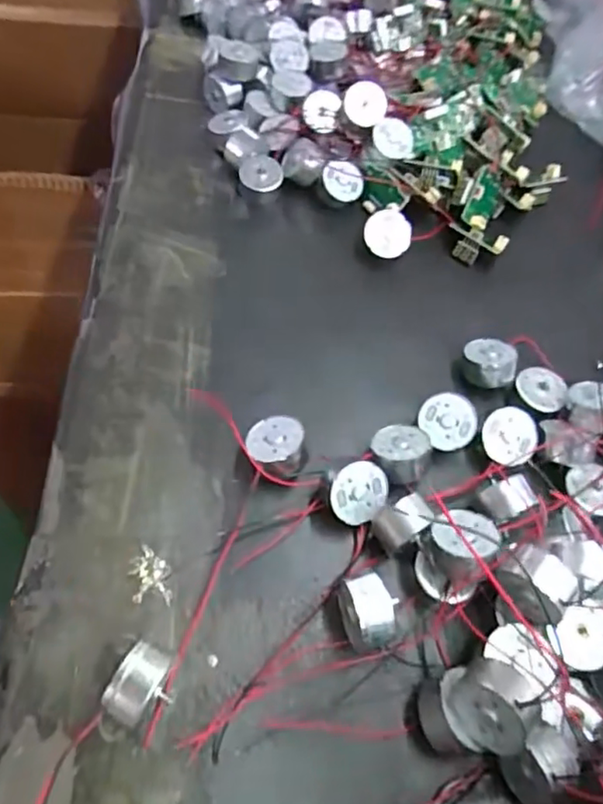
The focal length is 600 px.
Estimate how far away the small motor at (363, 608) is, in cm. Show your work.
Opposite edges: (367, 572), (366, 653)
True size ≈ 2.8 cm
Size in the image = √((367 − 366)² + (653 − 572)²) = 81 px
Depth = focal length × true size ÷ size in the image = 600 × 2.8 ÷ 81 = 20.7 cm
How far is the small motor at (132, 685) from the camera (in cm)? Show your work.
Opposite edges: (161, 651), (116, 723)
True size ≈ 2.7 cm
Size in the image = √((161 − 116)² + (723 − 651)²) = 85 px
Depth = focal length × true size ÷ size in the image = 600 × 2.7 ÷ 85 = 19.1 cm
